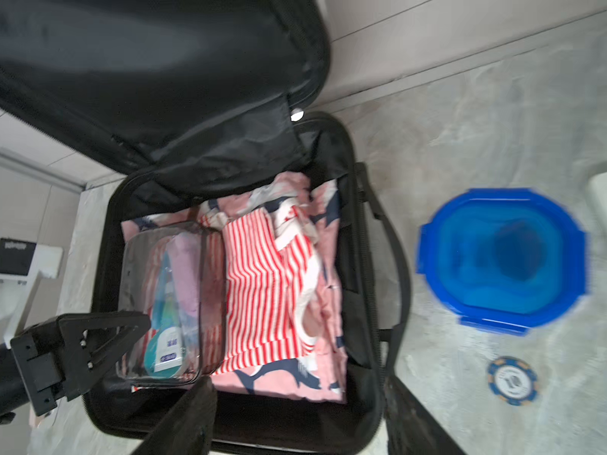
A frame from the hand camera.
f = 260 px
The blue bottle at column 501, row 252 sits 17.8 centimetres from the camera.
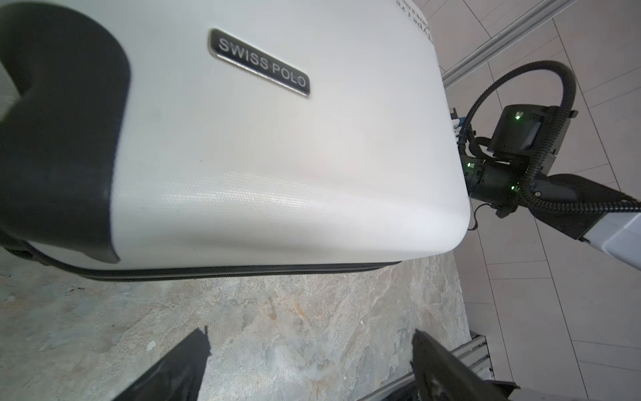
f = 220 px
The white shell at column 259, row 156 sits 11.0 centimetres from the camera.
